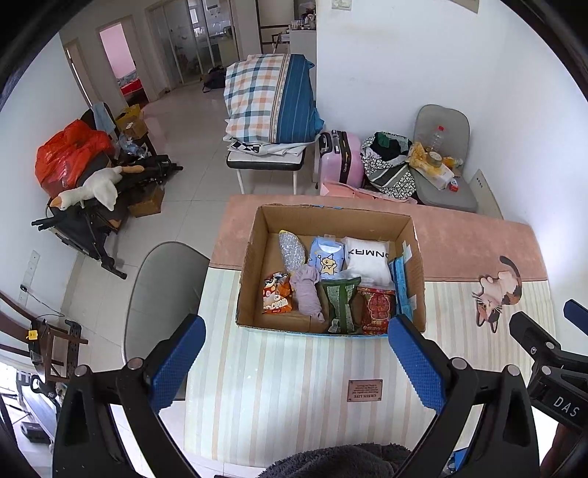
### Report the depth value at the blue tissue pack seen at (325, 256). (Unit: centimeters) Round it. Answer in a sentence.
Its depth is about 49 centimetres.

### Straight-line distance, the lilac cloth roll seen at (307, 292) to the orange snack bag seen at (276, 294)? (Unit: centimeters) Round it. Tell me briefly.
Looks like 6 centimetres.

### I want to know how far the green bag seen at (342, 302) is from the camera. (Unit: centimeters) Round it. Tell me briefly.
41 centimetres or so.

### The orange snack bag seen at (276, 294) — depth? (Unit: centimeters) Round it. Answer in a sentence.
The camera is 42 centimetres from the orange snack bag seen at (276, 294).

